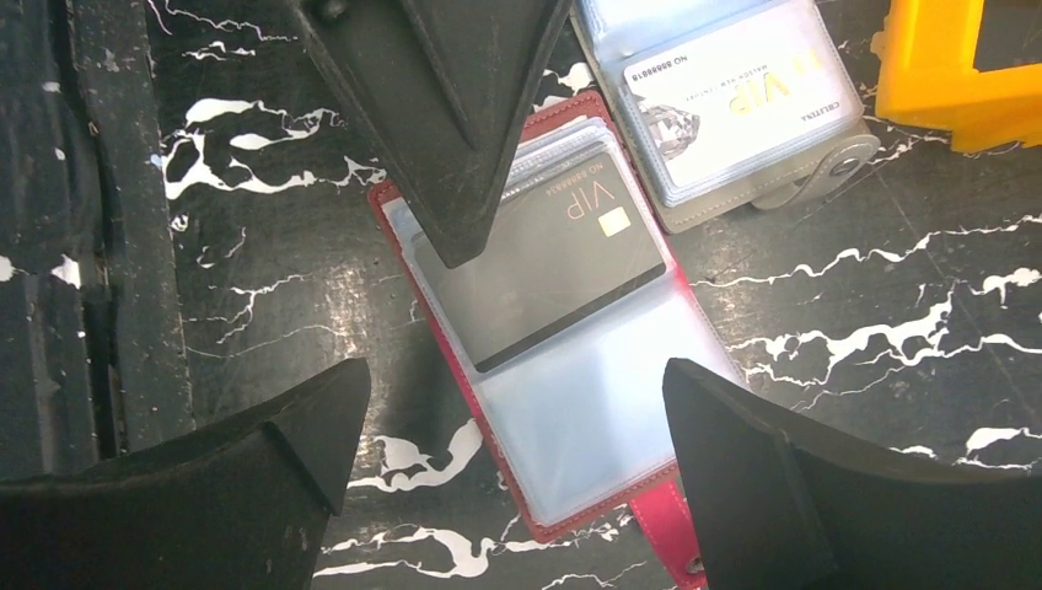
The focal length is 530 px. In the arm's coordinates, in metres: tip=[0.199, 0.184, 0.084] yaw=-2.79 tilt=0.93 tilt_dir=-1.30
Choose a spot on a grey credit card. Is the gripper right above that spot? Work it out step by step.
Grey credit card: at (569, 257)
Where the gripper would land: (484, 354)
Gap right in the image ≈ 0.033 m
Gap up in the image ≈ 0.037 m
Image right, in the arm's axes = (cos(yaw), sin(yaw)) = (cos(-2.79), sin(-2.79)) = (-0.939, -0.344)
Image up, in the arm's axes = (-sin(yaw), cos(yaw)) = (0.344, -0.939)
Move = gap right × image right + gap up × image up = 0.033 × (-0.939, -0.344) + 0.037 × (0.344, -0.939) = (-0.018, -0.046) m
New position = tip + move = (0.199, 0.184) + (-0.018, -0.046) = (0.181, 0.138) m
Distance to move = √((-0.018)² + (-0.046)²) = 0.049 m
Lined up (within 0.02 m)? 0.049 ≥ 0.02, so no
